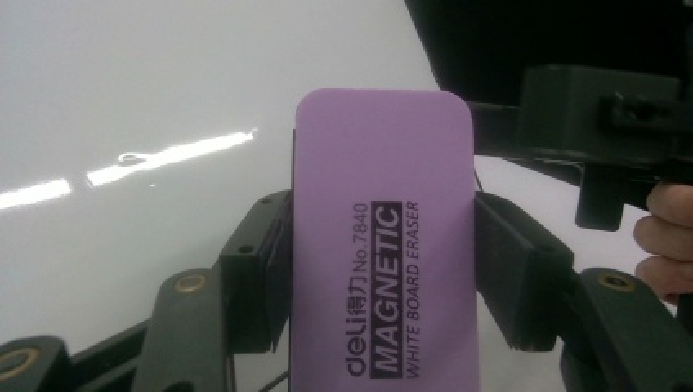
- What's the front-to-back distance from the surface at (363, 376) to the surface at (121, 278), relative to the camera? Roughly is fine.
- ~61 mm
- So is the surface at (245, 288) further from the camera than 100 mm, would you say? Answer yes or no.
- no
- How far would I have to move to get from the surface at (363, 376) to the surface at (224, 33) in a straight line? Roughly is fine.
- ~197 mm
